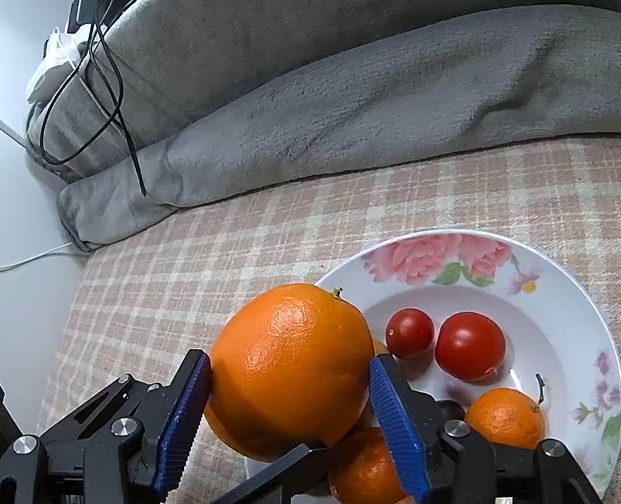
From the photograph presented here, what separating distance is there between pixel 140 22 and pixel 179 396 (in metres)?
0.29

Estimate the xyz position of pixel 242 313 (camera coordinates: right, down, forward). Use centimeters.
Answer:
(-2.5, 2.2, 12.5)

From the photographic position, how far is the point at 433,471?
62 millimetres

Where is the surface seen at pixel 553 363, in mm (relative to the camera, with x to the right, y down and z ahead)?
(106, 46, 119)

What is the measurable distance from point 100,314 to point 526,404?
42.8cm

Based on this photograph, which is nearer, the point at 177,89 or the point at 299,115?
the point at 299,115

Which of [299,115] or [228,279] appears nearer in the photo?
[299,115]

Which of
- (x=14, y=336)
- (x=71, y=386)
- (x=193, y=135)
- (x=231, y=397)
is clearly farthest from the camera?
(x=14, y=336)

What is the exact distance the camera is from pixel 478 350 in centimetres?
13.0

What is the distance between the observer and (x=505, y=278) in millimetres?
144

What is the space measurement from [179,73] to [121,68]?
6.5 cm

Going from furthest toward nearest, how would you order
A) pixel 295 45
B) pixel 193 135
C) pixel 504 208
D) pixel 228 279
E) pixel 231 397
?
pixel 193 135
pixel 228 279
pixel 295 45
pixel 504 208
pixel 231 397

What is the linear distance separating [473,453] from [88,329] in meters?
0.44

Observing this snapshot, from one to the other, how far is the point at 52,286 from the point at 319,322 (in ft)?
1.69

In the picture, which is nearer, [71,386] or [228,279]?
[228,279]

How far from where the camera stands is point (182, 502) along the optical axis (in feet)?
0.61

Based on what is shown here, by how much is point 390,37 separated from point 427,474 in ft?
0.80

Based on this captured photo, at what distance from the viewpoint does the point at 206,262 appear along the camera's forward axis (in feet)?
1.00

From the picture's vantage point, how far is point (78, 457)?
0.06 meters

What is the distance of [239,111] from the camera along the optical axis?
0.27m

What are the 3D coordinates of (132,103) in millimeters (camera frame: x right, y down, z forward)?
(-183, -159, 311)

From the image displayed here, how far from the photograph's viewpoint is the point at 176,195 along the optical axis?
0.35m

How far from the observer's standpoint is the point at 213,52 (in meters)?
0.25
